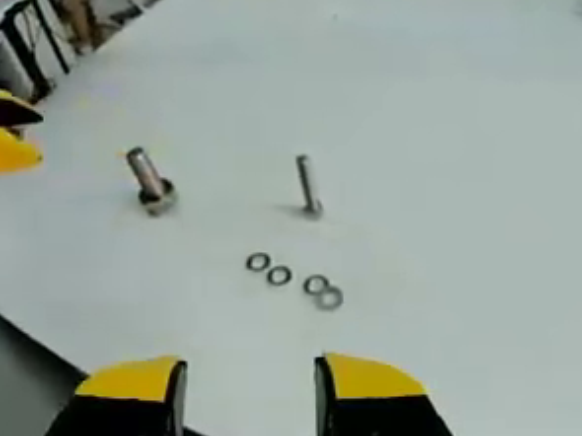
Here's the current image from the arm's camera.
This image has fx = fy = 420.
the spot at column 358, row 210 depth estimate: 35.0cm.
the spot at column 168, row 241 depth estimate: 36.4cm.
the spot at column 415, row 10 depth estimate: 58.7cm.
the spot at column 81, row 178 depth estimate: 45.5cm.
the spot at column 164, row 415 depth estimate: 7.9cm.
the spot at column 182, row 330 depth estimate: 30.1cm.
